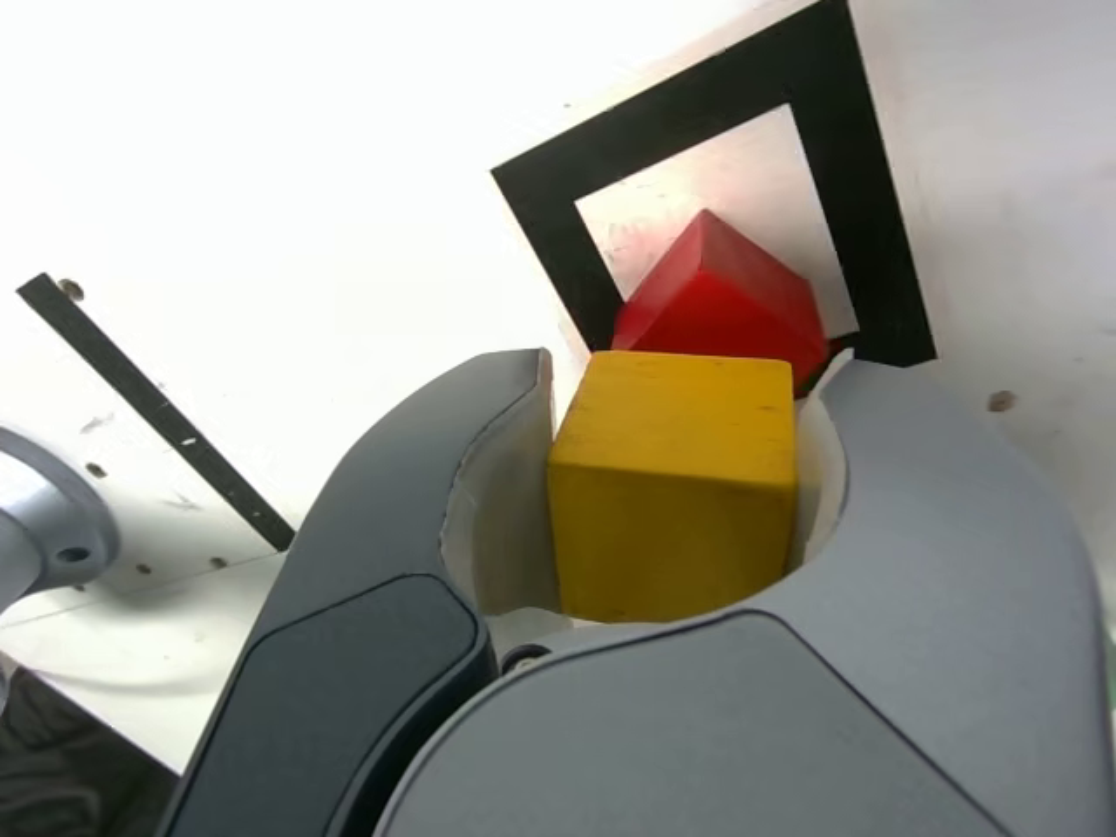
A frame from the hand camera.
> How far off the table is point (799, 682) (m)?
0.156 m
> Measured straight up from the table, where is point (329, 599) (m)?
0.149 m
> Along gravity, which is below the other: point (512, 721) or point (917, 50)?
point (917, 50)
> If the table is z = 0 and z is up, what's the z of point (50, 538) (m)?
0.019 m
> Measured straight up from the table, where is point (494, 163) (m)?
0.000 m
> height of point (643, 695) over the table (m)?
0.158 m
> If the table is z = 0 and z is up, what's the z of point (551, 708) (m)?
0.160 m
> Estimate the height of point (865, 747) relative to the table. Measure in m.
0.161 m
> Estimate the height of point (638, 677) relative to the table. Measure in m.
0.157 m
